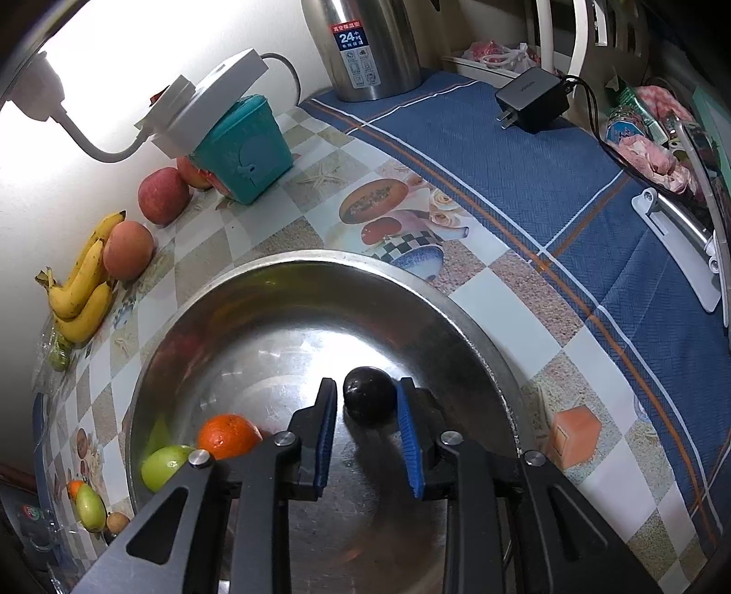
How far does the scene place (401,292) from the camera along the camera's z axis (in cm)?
12.1

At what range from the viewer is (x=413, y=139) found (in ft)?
0.713

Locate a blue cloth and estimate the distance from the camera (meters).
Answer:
[571,192], 0.153 meters

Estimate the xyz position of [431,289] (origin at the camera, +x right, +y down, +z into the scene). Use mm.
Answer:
(29, -10, 115)

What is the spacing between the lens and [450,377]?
11.5 cm

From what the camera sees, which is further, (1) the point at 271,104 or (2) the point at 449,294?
(1) the point at 271,104

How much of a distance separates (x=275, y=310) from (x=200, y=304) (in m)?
0.051

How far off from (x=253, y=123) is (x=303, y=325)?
0.594 feet

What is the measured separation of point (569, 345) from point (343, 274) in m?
0.123

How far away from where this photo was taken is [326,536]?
0.110 m

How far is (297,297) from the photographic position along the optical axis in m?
0.155

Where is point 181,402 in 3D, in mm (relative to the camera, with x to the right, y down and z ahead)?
(-128, 62, 159)

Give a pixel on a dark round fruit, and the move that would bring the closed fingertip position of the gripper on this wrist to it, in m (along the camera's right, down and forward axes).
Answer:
(369,396), offset (0.001, -0.002, -0.016)

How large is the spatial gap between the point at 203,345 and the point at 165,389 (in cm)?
4.6

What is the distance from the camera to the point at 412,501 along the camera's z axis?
0.109 metres

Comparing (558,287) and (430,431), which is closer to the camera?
(430,431)

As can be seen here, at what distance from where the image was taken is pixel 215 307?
159mm

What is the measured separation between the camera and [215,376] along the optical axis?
16.6 centimetres

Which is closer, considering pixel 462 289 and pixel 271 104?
pixel 462 289
